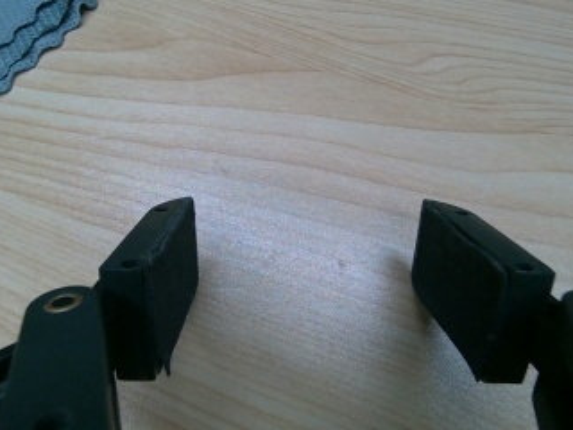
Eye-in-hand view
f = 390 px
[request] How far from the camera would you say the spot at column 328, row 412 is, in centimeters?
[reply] 9.0 centimeters
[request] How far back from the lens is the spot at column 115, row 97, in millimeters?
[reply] 136 millimeters
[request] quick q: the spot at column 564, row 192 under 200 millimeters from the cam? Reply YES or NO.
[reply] YES
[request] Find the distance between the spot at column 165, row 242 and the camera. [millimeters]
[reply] 72 millimeters
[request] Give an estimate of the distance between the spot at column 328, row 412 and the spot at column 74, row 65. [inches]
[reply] 5.8 inches
